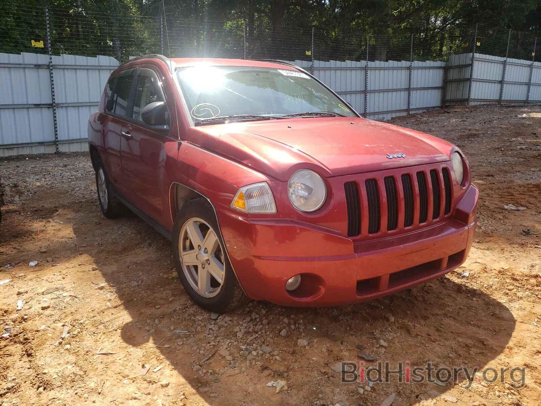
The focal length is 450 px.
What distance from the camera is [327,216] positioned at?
252 cm

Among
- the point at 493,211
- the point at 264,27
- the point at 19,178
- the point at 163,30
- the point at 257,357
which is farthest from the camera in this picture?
the point at 264,27

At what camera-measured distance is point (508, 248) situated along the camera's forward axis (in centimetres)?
422

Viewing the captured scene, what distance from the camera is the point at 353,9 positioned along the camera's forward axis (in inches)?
843

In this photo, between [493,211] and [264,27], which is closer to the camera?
[493,211]

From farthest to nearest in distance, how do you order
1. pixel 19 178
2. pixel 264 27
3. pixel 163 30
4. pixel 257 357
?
pixel 264 27, pixel 163 30, pixel 19 178, pixel 257 357

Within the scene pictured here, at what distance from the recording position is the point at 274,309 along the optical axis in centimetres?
316

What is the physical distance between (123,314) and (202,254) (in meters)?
0.76

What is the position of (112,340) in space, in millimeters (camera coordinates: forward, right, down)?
(2904, -1027, 893)

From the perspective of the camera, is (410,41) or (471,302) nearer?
(471,302)

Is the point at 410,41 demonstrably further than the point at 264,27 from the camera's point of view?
Yes

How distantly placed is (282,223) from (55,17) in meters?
11.3

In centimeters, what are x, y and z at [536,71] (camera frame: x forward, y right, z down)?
(2209, 1319, -652)

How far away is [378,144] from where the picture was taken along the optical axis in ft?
9.79

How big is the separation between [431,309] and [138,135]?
2.80 meters

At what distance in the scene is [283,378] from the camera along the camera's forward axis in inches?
98.4

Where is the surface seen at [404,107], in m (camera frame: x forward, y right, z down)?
(18.81, 5.67, -4.01)

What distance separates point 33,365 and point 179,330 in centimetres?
88

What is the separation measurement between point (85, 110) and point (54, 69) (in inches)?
47.8

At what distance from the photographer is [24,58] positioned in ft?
34.6

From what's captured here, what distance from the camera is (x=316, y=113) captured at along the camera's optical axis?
389cm

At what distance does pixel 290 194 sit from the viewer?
2.54 m

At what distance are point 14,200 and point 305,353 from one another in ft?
18.2
